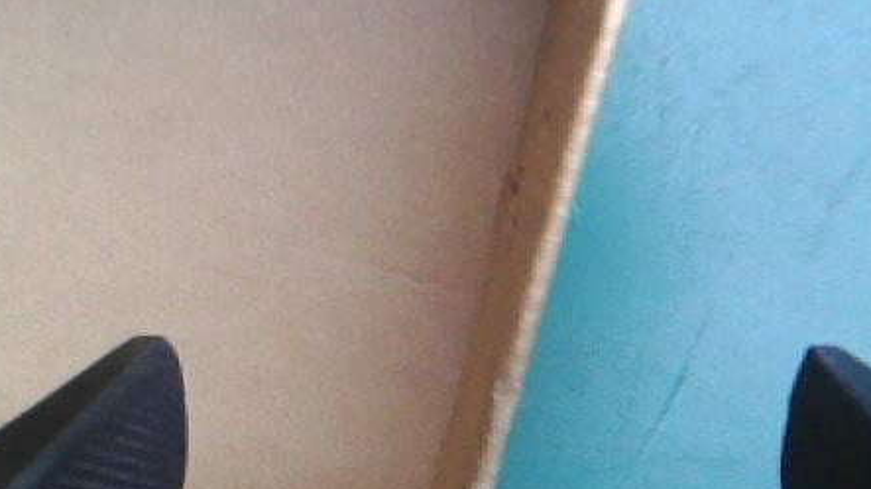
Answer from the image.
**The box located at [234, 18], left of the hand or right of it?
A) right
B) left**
B

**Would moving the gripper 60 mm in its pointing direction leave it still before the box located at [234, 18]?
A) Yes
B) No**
A

